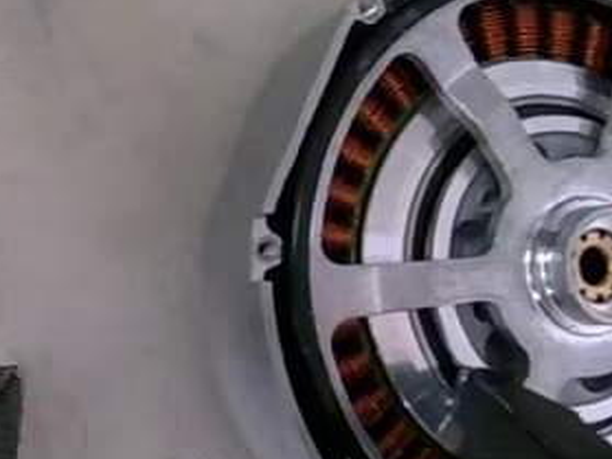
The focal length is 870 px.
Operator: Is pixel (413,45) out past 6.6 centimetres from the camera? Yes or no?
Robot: Yes.
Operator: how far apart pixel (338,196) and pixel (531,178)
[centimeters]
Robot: 2.7 centimetres.
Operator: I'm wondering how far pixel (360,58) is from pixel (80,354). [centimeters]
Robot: 5.4 centimetres.
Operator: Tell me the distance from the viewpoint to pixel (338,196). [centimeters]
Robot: 11.2 centimetres.
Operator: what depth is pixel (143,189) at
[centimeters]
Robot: 12.3 centimetres.
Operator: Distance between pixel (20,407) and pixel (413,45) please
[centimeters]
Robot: 6.9 centimetres.
